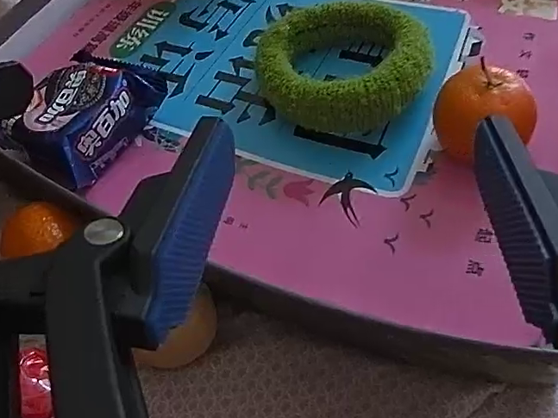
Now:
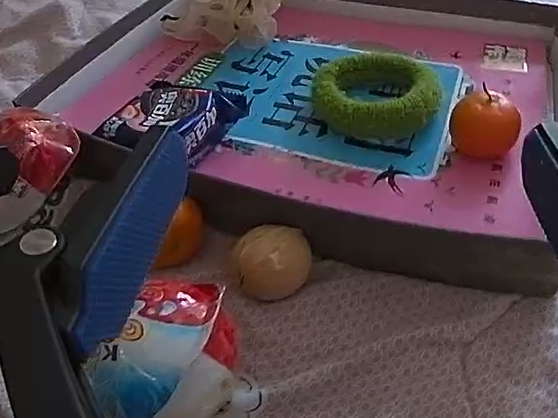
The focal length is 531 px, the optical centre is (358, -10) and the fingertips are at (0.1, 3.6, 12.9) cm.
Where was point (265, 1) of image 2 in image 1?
out of view
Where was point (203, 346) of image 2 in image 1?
out of view
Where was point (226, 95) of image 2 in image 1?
[145, 71]
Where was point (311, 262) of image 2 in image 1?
[217, 320]
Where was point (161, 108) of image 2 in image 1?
[65, 94]
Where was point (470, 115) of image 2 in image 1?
[459, 102]
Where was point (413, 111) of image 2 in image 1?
[380, 96]
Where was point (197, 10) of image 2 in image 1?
out of view
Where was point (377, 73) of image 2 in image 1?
[349, 29]
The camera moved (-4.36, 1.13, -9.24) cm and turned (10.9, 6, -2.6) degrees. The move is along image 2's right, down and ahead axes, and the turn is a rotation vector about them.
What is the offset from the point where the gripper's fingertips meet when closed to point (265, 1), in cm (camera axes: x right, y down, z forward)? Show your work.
Match in image 1: out of view, so can't triangulate
Depth ≈ 36.6 cm
Right of the camera = (x - centre x) * depth / focal length = (265 - 358) * 36.6 / 531 = -6.4 cm
Down from the camera = (y - centre y) * depth / focal length = (1 - (-10)) * 36.6 / 531 = 0.8 cm
Offset = (right, down, depth) - fingertips = (-6.4, 0.8, 36.6) - (0.1, 3.6, 12.9) = (-6.5, -2.8, 23.7) cm
Would closing now pinch that exact spot? no
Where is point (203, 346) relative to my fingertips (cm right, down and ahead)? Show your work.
Match in image 1: out of view, so can't triangulate
Depth ≈ 13.7 cm
Right of the camera ≈ -5.0 cm
Down from the camera ≈ 11.5 cm
Offset = (right, down, depth) - fingertips = (-5.0, 11.5, 13.7) - (0.1, 3.6, 12.9) = (-5.1, 7.9, 0.8) cm
Would closing now pinch that exact spot? no
